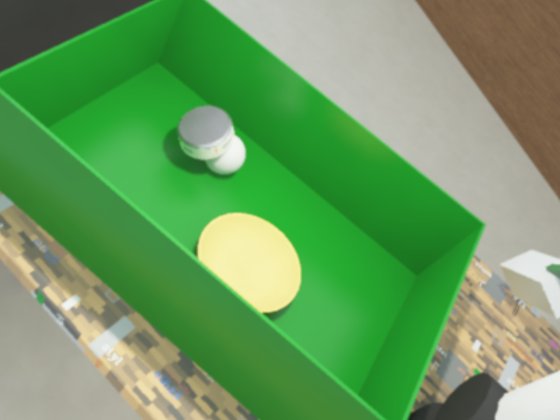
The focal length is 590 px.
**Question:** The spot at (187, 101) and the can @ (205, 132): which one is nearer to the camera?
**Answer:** The can @ (205, 132).

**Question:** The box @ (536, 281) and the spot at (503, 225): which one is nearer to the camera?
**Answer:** The box @ (536, 281).

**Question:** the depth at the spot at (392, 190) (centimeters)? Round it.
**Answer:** 96cm.

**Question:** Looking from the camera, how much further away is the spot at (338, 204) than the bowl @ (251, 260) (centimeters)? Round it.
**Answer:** 14cm.

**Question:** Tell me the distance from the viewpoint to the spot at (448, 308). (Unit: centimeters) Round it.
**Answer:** 78cm.

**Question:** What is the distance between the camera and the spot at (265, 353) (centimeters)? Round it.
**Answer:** 68cm.

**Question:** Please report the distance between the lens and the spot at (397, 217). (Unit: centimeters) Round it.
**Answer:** 99cm.

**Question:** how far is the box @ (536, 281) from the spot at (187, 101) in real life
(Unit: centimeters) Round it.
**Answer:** 63cm.

